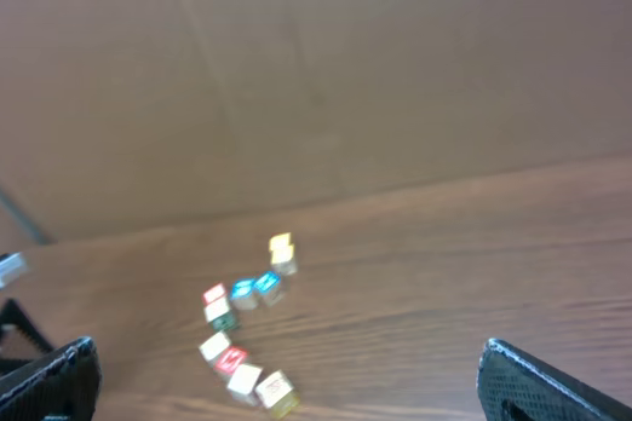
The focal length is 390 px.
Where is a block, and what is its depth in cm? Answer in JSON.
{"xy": [279, 398], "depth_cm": 40.9}
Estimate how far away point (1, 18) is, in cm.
63.6
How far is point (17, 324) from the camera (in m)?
0.357
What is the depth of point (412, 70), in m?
0.540
